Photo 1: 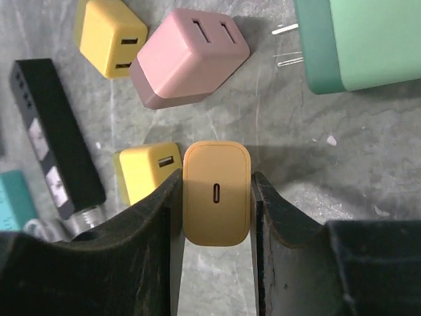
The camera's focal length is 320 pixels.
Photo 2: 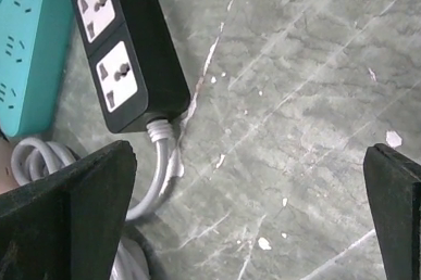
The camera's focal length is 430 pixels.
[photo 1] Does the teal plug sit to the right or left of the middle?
right

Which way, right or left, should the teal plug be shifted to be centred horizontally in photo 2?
right

